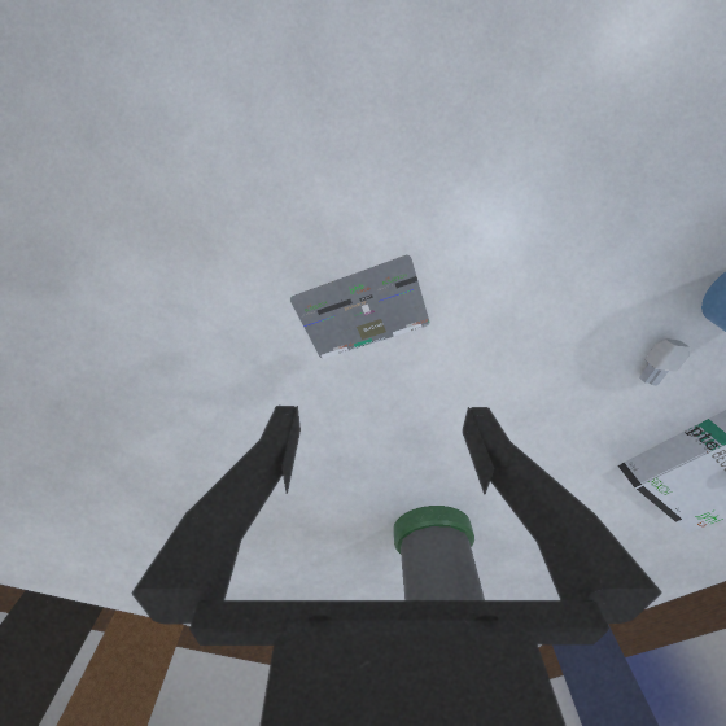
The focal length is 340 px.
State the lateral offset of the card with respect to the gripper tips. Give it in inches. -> 0.3 inches to the left
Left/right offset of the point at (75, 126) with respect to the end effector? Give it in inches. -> 6.2 inches to the left
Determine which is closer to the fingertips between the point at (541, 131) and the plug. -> the point at (541, 131)
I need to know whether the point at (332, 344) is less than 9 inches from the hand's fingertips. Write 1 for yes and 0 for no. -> 1
